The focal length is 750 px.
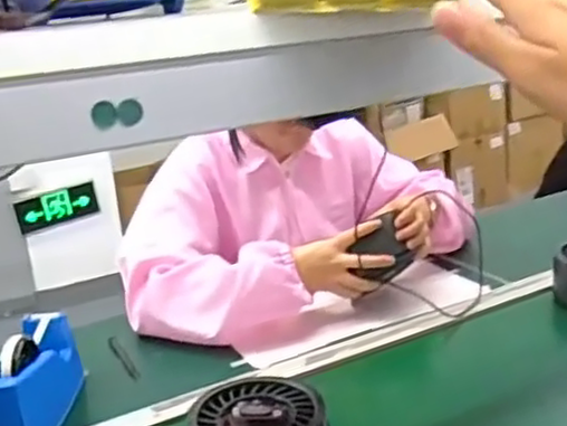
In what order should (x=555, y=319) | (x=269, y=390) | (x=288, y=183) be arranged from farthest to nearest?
(x=288, y=183) > (x=555, y=319) > (x=269, y=390)

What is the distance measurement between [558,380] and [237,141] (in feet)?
2.06

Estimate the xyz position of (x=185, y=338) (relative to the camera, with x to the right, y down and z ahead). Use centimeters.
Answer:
(-13.6, 17.4, 105.2)

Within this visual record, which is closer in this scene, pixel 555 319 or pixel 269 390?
pixel 269 390

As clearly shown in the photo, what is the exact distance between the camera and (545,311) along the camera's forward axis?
1.12 meters

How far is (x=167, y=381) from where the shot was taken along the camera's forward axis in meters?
1.01

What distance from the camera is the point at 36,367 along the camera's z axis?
34.09 inches

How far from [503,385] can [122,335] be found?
1.918 feet

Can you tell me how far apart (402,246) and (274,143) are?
0.31 meters

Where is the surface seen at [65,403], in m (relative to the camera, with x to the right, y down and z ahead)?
(-0.264, 0.230, 0.920)

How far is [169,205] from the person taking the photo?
117.7 cm

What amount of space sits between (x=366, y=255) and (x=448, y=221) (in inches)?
9.10

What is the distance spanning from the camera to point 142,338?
1098mm

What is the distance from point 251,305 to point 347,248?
161mm

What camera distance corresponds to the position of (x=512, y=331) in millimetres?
1146

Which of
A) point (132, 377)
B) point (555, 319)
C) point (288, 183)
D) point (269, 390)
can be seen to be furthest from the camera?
point (288, 183)

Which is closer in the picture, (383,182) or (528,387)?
(528,387)

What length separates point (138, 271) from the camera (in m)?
1.11

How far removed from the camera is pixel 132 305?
110.9cm

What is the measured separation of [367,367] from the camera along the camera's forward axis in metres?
1.18

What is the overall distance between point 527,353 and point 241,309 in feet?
1.49

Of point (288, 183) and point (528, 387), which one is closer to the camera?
point (528, 387)

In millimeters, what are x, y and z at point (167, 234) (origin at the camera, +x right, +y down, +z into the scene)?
(-177, 33, 1162)
